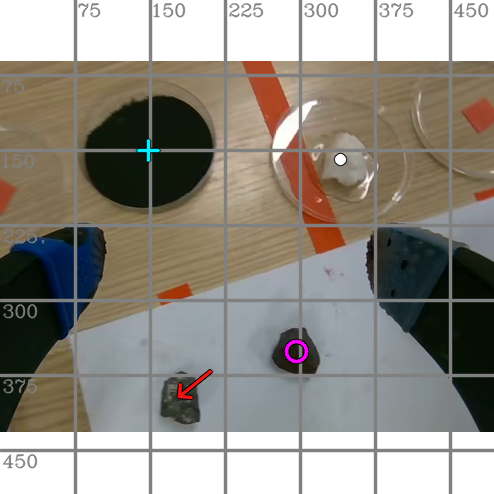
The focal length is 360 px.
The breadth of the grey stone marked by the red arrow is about 2 cm.
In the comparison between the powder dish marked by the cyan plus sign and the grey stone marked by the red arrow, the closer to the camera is the grey stone.
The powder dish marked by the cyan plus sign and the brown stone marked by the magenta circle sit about 15 cm from each other.
